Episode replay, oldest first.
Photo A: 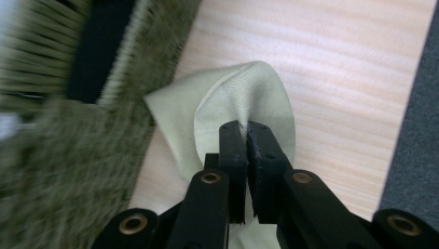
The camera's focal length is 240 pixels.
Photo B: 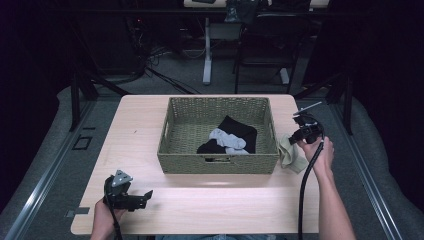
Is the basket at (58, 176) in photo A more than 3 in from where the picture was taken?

yes

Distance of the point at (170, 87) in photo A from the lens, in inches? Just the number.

6.1

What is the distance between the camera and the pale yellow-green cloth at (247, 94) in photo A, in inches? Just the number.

5.3

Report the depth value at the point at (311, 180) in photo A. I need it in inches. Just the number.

2.9

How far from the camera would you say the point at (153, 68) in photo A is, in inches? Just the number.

5.7

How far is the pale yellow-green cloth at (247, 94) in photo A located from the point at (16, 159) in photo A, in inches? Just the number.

4.1

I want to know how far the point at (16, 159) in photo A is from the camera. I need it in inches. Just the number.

3.0

